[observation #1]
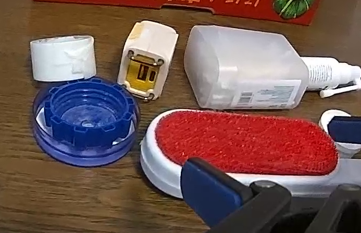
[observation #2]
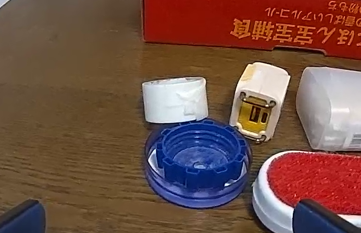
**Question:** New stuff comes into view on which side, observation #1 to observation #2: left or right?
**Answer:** left

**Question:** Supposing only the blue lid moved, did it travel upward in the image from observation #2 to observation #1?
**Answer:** yes

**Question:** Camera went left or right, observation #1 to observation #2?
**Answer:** left

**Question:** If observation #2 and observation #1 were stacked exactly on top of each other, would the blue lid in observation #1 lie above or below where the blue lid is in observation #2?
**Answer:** above

